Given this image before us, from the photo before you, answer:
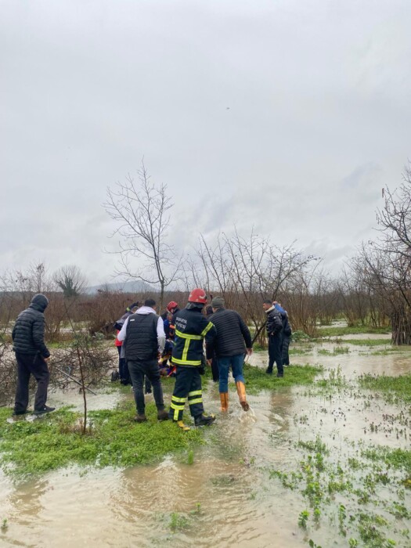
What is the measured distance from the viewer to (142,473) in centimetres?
454

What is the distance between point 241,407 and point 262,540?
12.7ft

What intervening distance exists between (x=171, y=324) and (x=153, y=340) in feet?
9.82

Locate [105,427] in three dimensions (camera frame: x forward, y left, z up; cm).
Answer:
(611, 151, -231)

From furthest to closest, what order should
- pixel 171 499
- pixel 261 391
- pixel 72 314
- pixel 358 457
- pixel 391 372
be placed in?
pixel 72 314
pixel 391 372
pixel 261 391
pixel 358 457
pixel 171 499

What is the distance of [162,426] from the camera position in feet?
19.4

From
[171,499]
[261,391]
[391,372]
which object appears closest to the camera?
[171,499]

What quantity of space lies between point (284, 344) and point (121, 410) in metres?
5.17

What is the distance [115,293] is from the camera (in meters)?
25.1

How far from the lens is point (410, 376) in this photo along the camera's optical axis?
9484 millimetres

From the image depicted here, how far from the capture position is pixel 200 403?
6.17 metres

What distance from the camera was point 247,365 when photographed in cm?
1082

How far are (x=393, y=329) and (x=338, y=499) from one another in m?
15.5

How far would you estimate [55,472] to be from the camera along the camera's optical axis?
4.70 m

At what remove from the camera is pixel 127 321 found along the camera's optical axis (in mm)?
6758

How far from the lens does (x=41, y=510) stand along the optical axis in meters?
3.82

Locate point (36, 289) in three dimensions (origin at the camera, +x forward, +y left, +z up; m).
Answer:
(21.53, 9.00, -0.81)

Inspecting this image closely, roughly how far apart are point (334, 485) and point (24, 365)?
5.47 metres

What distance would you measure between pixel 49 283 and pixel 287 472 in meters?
21.6

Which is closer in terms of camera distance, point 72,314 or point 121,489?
point 121,489

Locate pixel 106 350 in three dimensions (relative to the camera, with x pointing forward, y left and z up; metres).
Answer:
(10.98, 2.68, -2.07)

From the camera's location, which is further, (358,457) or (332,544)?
(358,457)

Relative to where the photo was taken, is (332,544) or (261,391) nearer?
(332,544)
